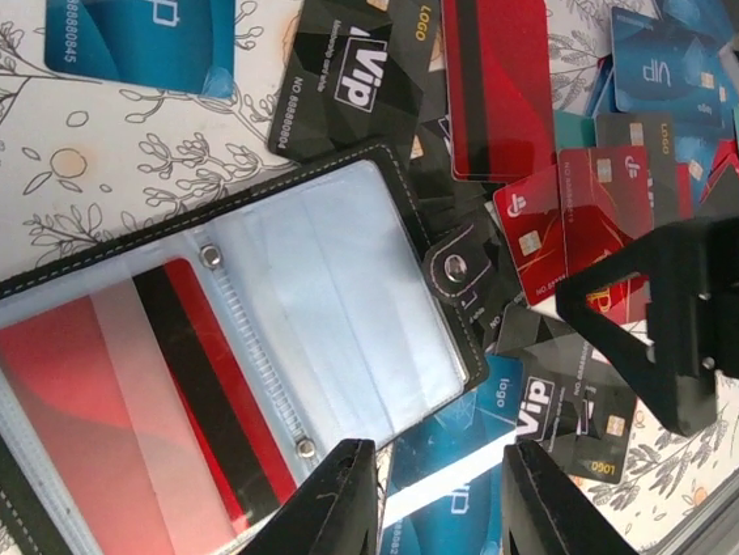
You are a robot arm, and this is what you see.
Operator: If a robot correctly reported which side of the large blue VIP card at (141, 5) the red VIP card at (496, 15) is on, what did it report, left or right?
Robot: right
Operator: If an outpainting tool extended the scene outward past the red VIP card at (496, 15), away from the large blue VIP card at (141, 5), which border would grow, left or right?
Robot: right
